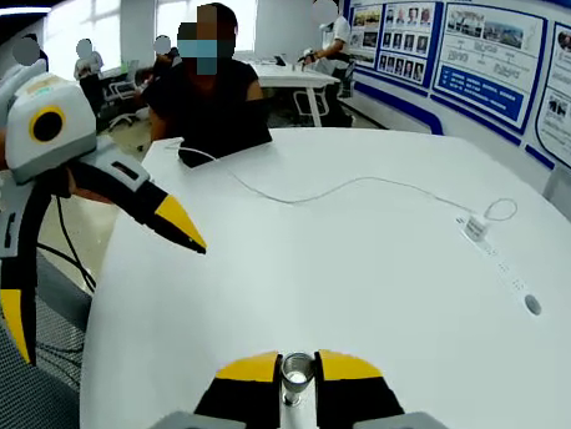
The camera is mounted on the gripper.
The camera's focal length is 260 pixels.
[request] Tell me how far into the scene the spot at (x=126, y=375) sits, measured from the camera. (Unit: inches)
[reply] 7.3 inches
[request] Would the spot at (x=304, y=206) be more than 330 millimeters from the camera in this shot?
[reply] yes
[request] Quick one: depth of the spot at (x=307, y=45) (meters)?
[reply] 3.842 meters
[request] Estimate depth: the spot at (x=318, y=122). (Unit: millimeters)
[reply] 2159 millimeters
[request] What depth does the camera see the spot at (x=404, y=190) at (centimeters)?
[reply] 48.9 centimeters
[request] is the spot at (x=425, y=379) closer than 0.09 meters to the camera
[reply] no
